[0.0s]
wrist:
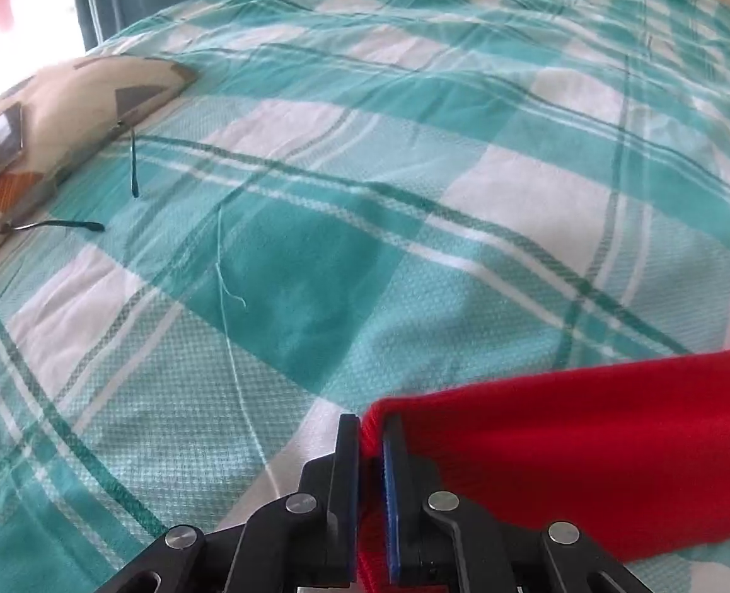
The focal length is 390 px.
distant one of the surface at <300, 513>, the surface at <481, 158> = surface at <481, 158>
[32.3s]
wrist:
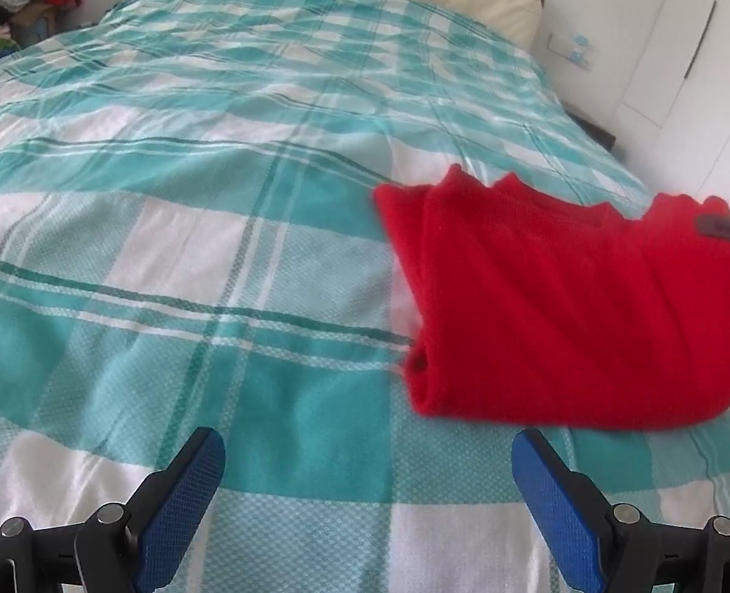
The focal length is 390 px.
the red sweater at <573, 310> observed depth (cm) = 24.6
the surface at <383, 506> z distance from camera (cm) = 14.3
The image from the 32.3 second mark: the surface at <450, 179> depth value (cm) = 31.6
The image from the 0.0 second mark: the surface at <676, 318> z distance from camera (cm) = 14.6
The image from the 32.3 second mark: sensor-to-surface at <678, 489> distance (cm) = 16.9
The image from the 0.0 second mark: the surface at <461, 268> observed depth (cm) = 15.7
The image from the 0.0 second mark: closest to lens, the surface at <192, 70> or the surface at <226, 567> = surface at <226, 567>
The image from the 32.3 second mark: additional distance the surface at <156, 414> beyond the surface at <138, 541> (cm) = 9.3
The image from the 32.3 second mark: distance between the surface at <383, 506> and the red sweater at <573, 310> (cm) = 18.9
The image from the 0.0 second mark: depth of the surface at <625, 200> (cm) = 17.9
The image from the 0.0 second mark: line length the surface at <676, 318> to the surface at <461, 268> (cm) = 11.4
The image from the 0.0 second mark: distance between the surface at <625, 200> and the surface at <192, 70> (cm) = 42.0
